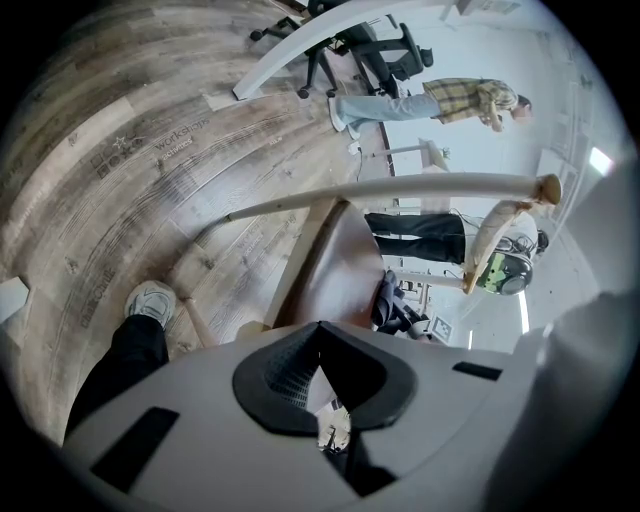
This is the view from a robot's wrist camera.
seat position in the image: [344, 269]
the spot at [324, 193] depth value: 21.0 centimeters.
